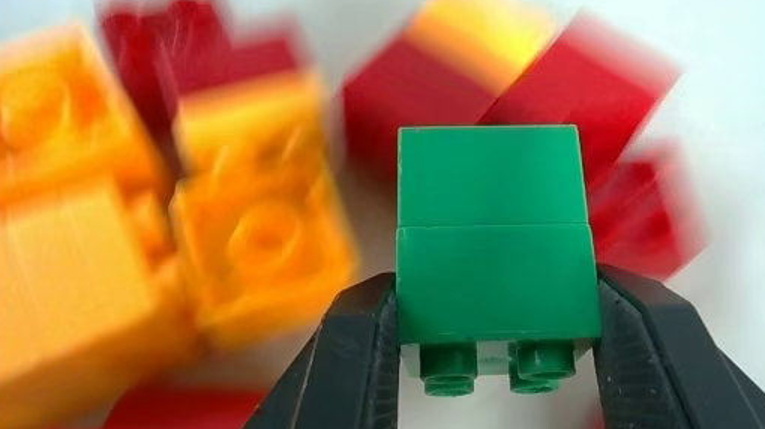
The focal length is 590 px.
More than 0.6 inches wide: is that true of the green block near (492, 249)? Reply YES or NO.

YES

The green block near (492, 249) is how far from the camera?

It's roughly 3.7 inches from the lens.

